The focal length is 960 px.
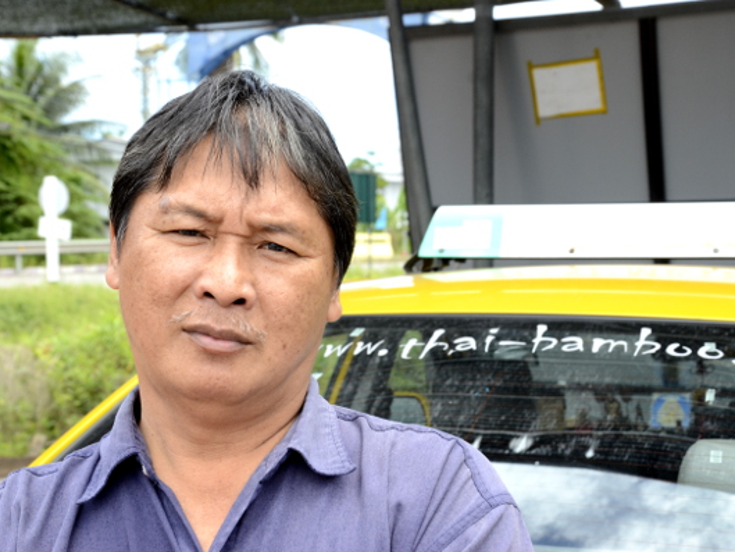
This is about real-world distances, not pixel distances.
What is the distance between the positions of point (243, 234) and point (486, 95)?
3776 mm

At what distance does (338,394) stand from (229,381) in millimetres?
1265

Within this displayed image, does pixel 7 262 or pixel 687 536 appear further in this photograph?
pixel 7 262

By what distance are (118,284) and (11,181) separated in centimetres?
2715

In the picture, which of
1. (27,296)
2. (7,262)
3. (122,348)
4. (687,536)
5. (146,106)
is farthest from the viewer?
(7,262)

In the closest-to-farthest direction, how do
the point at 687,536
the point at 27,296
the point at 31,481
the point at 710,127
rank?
the point at 31,481
the point at 687,536
the point at 710,127
the point at 27,296

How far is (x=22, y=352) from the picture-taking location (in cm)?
860

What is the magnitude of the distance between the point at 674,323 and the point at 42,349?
8057 millimetres

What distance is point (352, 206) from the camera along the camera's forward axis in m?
1.30

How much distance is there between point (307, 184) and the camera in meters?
1.21

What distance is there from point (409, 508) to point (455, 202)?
4198 mm

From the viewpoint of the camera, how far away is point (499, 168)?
5.11 metres

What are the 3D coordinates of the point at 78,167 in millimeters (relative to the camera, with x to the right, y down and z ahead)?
(-8659, -3247, 28955)

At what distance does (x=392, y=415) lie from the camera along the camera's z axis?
2314 mm

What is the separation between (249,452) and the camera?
1.24m

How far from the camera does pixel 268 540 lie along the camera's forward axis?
1.13m

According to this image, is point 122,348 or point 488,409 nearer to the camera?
point 488,409

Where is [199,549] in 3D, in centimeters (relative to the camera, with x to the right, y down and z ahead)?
(-20, 33, 116)

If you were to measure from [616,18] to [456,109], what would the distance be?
3.20 ft

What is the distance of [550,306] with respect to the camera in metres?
2.17

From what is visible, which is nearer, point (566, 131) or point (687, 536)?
point (687, 536)

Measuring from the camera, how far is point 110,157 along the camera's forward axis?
30841 mm

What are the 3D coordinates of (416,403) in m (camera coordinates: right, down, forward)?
(0.11, 0.30, 2.27)
